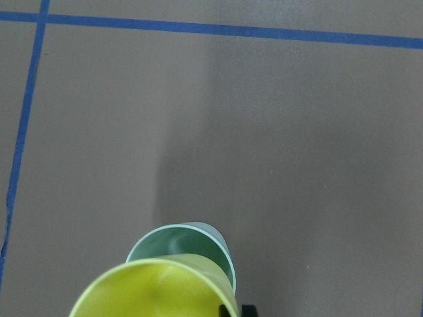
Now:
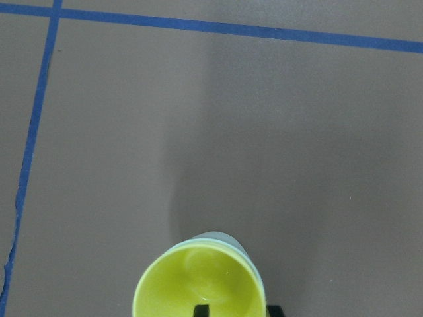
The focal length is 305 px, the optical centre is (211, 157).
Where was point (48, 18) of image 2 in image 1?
[35, 24]
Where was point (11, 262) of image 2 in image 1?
[3, 257]
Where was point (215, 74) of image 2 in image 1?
[195, 74]
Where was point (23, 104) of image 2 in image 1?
[12, 106]
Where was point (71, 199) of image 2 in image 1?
[59, 196]
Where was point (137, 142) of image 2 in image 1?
[121, 141]
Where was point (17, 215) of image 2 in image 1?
[8, 213]
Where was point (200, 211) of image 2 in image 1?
[182, 204]
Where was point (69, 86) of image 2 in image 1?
[56, 88]
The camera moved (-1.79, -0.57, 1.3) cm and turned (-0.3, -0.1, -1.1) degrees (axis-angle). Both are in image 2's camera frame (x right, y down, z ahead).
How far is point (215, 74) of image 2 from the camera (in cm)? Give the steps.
Match in image 1: (195, 74)
Lens distortion: small
Without the rotation = (195, 74) rotated by (0.3, 0.1, 1.1) degrees = (197, 72)
Shift in x = 197 − 215 = -18 px
Pixels from centre = 197 − 211 = -14 px
Depth = (focal length × move right − pixels from centre × move ahead) ÷ shift = (305 × (-1.79) − (-14) × 1.3) ÷ (-18) = (-545.95 − (-18.2)) ÷ (-18) = -527.75 ÷ (-18) = 29.3 cm
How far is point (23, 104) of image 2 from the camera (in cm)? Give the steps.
Match in image 1: (12, 106)
Lens distortion: small
Without the rotation = (12, 106) rotated by (0.3, 0.1, 1.1) degrees = (14, 101)
Shift in x = 14 − 23 = -9 px, too small to triangulate
Depth ≈ 30.4 cm
